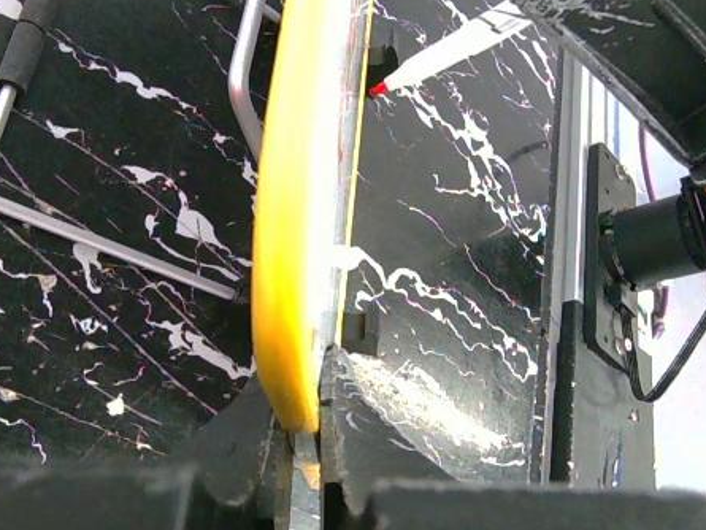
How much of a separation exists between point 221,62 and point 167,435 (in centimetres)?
16.9

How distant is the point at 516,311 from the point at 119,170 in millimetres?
272

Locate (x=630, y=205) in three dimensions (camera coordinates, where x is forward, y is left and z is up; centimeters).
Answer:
(55.8, -24.2, 5.2)

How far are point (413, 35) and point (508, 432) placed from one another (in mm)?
255

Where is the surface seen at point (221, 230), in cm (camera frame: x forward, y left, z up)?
(26.1, 5.6, 1.4)

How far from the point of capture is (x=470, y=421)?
0.347 metres

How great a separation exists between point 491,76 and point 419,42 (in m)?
0.081

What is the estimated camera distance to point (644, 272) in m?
0.494

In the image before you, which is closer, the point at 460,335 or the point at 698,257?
the point at 460,335

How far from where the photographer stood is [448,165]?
0.397m

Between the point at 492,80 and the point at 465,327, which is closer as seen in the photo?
the point at 465,327

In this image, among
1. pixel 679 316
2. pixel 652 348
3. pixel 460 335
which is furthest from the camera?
pixel 679 316

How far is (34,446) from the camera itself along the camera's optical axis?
188 mm

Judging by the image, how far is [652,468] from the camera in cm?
48.3

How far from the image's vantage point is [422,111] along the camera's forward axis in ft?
1.285

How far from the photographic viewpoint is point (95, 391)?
207 mm

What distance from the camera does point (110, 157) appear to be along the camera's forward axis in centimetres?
23.3

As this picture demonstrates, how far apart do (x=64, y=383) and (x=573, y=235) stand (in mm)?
405

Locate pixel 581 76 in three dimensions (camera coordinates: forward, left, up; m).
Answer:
(0.582, -0.207, 0.171)

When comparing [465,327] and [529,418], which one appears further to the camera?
[529,418]

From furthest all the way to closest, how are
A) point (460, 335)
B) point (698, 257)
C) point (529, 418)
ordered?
point (698, 257), point (529, 418), point (460, 335)

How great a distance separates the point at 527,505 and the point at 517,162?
1.480ft

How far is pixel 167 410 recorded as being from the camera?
0.223m
